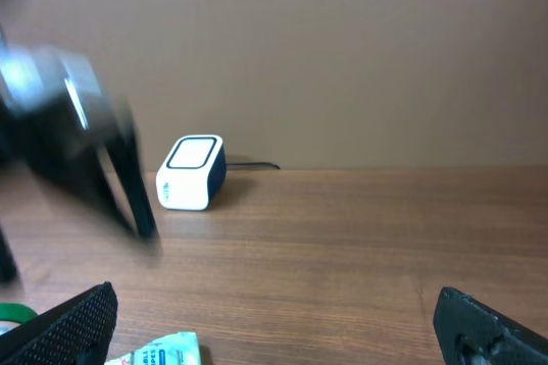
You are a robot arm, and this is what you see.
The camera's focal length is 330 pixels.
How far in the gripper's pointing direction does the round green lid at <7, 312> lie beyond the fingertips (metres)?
0.129 metres
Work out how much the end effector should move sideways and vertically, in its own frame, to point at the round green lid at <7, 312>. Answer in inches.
8.8 inches left; 5.6 inches down
